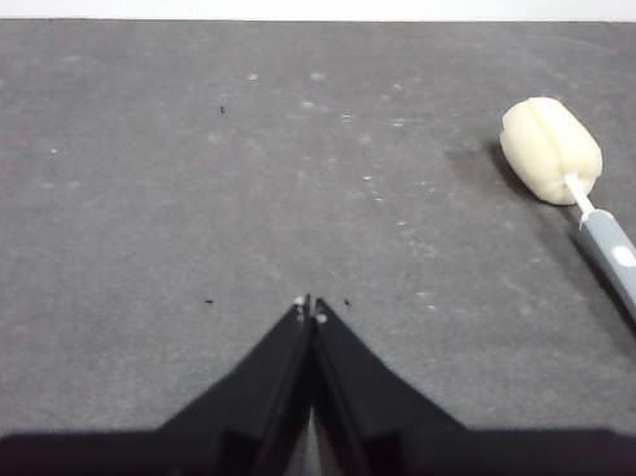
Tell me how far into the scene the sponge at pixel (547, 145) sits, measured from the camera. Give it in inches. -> Close to 15.3 in.
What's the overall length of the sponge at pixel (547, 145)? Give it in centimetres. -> My estimate is 8.3 cm.
